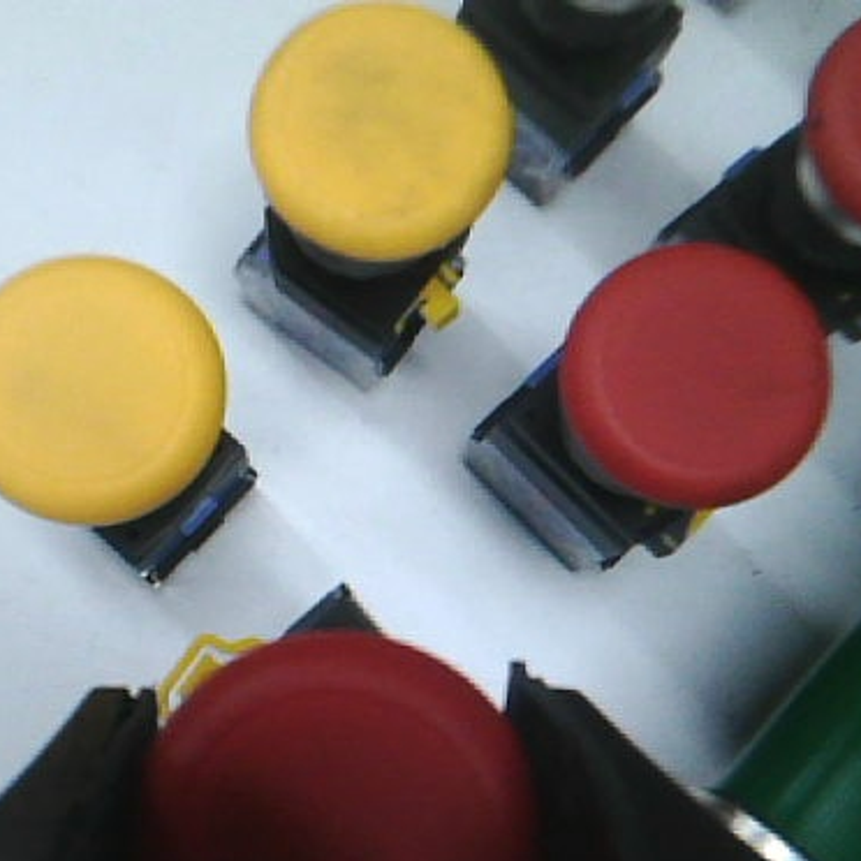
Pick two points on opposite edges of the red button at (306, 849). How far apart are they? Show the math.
Physical size: about 3.6 cm
Opposite edges: (140, 849), (535, 849)
Apparent size = 535 - 140 = 395 px
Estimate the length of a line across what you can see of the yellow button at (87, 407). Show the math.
Physical size: about 3.7 cm
Opposite edges: (87, 258), (87, 524)
Apparent size = 524 - 258 = 266 px
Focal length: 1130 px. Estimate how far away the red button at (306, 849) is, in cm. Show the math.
Depth = focal length * physical size / apparent size = 1130 * 3.6 / 395 = 10.3 cm
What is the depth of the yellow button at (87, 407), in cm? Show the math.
Depth = focal length * physical size / apparent size = 1130 * 3.7 / 266 = 15.7 cm
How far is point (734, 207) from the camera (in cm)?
20.4
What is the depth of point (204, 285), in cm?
23.8
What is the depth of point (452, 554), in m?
0.231
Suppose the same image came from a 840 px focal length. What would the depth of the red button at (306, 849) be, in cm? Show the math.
Depth = focal length * physical size / apparent size = 840 * 3.6 / 395 = 7.7 cm
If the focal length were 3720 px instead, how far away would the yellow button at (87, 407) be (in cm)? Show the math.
Depth = focal length * physical size / apparent size = 3720 * 3.7 / 266 = 51.7 cm
